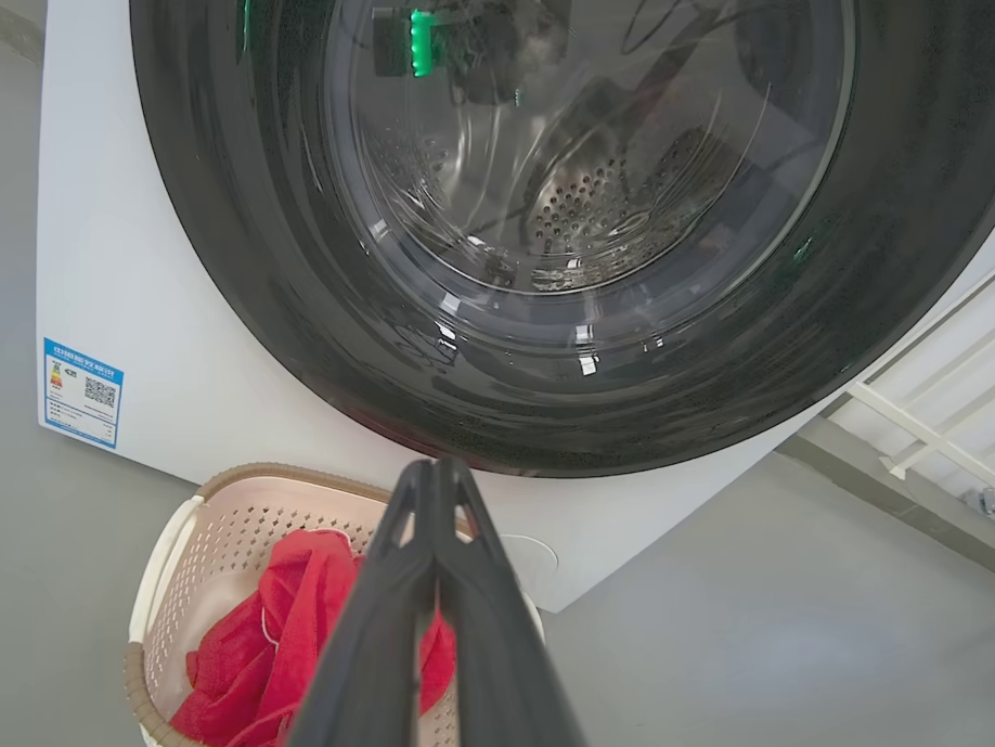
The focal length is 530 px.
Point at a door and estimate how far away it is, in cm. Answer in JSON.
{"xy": [897, 270], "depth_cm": 29.8}
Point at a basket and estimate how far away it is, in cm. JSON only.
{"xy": [169, 565], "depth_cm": 34.4}
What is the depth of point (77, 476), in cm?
48.0
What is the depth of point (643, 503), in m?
0.491
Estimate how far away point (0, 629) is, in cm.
37.5
